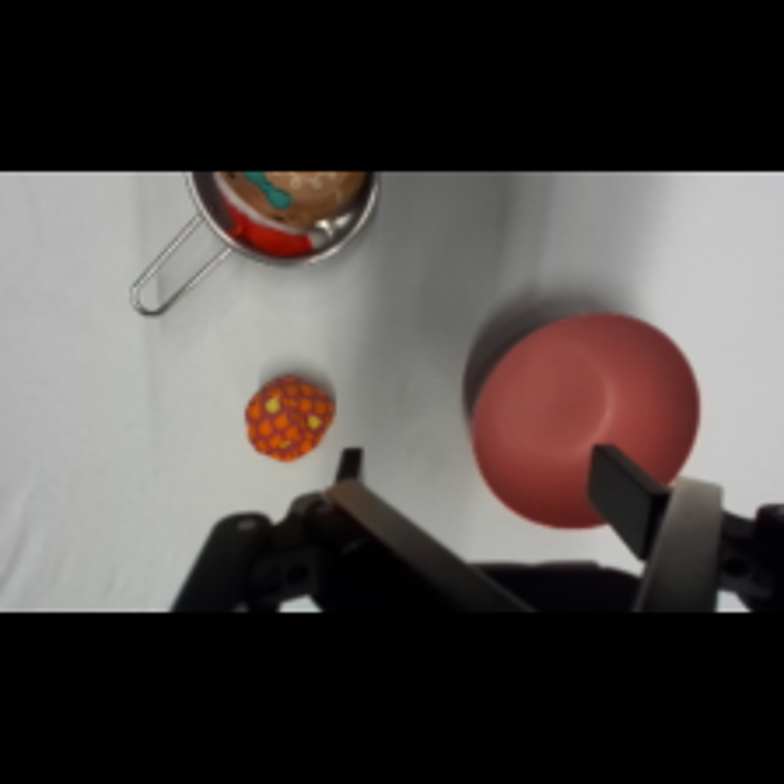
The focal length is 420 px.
depth to the ball: 33 cm
gripper opening for the ball: 6 cm
distance the pan seen at (218, 229) to the ball seen at (288, 418): 15 cm
